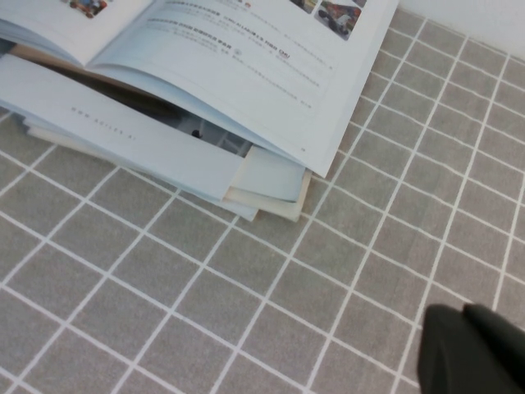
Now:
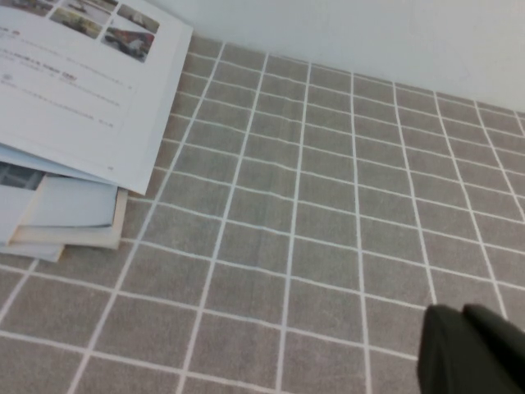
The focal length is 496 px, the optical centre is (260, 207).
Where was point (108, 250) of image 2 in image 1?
[289, 221]
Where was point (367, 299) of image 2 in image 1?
hidden
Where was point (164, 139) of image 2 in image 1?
[349, 122]
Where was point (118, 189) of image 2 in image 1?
[305, 169]
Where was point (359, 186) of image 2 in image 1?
[521, 206]
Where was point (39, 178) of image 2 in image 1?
[248, 147]
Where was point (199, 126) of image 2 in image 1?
[382, 112]
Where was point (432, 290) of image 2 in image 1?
out of view
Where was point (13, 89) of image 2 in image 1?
[240, 64]
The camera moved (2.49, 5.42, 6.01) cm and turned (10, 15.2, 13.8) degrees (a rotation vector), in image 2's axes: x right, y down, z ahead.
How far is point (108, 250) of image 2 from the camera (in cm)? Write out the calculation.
Match in image 1: (289, 221)
Lens distortion: small
Corrected for the turn = (289, 221) rotated by (-10, -15.2, -13.8) degrees = (170, 318)
Disparity in y = 318 - 250 = 68 px
Pixels from centre = 318 - 207 = 111 px
Depth = (focal length × move down - pixels from centre × move ahead) / disparity = (496 × 5.42 - 111 × 6.01) / 68 = (2688.32 - 667.11) / 68 = 2021.21 / 68 = 29.7 cm
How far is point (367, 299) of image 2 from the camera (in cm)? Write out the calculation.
Match in image 1: hidden, so can't triangulate
Depth ≈ 31.6 cm
